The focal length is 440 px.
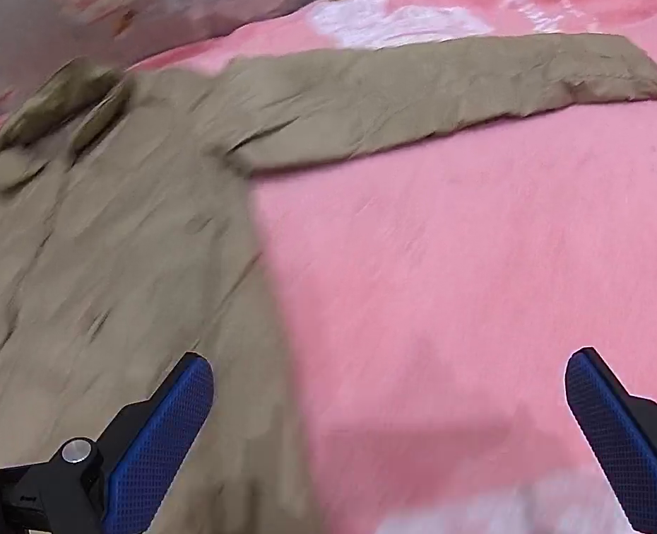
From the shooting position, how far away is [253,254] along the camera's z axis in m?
0.247

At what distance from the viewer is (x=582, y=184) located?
24.8 centimetres

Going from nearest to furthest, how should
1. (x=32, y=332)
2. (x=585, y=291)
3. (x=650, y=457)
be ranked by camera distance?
(x=650, y=457) → (x=585, y=291) → (x=32, y=332)

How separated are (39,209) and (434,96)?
0.387 metres

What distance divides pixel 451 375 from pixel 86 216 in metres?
0.303

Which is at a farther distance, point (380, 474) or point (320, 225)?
point (320, 225)

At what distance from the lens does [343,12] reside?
1.650 ft

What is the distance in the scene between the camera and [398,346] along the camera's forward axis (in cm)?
21.3

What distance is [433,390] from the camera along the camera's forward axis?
0.192 m

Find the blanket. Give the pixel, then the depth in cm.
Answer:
[600,256], 21.1 cm

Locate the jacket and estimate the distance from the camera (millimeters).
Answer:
[70, 291], 261 millimeters

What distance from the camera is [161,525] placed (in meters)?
0.154

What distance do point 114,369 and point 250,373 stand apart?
8.0 centimetres

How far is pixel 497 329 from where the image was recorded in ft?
0.665

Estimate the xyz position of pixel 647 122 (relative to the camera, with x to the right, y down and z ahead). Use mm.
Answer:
(257, -116, 272)

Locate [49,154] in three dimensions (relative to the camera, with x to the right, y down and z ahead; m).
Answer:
(-0.353, -0.128, 0.449)

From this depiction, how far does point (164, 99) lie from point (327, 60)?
0.163m

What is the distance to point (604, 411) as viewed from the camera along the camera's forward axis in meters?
0.079

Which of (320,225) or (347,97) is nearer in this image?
(320,225)
